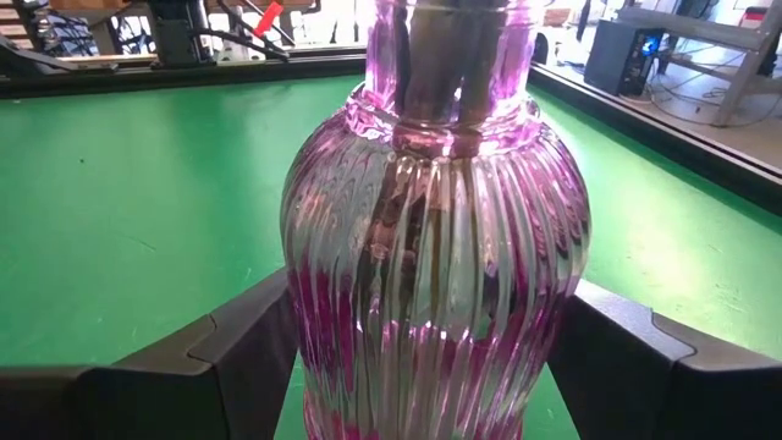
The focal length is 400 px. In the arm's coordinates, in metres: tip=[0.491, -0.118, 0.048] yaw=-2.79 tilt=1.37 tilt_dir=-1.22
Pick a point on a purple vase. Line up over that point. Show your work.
Purple vase: at (435, 219)
Spot straight below the gripper: (415, 397)
Offset right in the image ≈ -0.004 m
Offset up in the image ≈ -0.027 m (measured parallel to the ground, though from here the point appears above the landing spot)
Image right, in the arm's axes = (cos(yaw), sin(yaw)) = (cos(-2.79), sin(-2.79)) = (-0.939, -0.344)
Image up, in the arm's axes = (-sin(yaw), cos(yaw)) = (0.344, -0.939)
Move = offset right · image right + offset up · image up = -0.004 · (-0.939, -0.344) + (-0.027) · (0.344, -0.939) = (-0.006, 0.027) m
Target = tip + move = (0.491, -0.118) + (-0.006, 0.027) = (0.485, -0.091) m
Length of the move = √((-0.006)² + 0.027²) = 0.028 m
Already lined up (within 0.02 m)? 0.028 ≥ 0.02, so no
